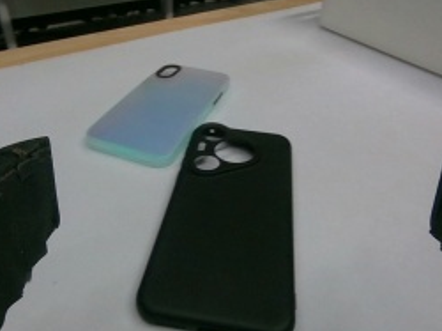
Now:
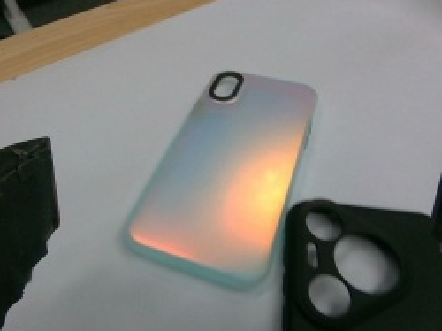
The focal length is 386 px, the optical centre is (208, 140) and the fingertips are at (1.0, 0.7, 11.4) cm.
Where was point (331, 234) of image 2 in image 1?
[216, 139]
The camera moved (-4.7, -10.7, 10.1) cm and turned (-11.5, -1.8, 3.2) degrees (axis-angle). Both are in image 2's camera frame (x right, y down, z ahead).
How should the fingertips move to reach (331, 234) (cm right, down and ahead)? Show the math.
Match in image 1: (216, 139)
Lens distortion: small
Corrected for the turn = (216, 139) rotated by (11.5, 1.8, -3.2) degrees = (226, 60)
Disparity in y = 60 - 234 = -174 px
Pixels from centre = 60 - 140 = -80 px
Depth = (focal length * move down - pixels from centre * move ahead) / disparity = (386 * (-10.7) - (-80) * 10.1) / (-174) = (-4130.2 - (-808)) / (-174) = -3322.2 / (-174) = 19.1 cm
Right of the camera = (x - centre x) * depth / focal length = (331 - 208) * 19.1 / 386 = 6.1 cm
Down from the camera = (y - centre y) * depth / focal length = (234 - 140) * 19.1 / 386 = 4.7 cm
Offset = (right, down, depth) - fingertips = (6.1, 4.7, 19.1) - (1.0, 0.7, 11.4) = (5.1, 4.0, 7.7) cm
Would closing now pinch that exact spot? no
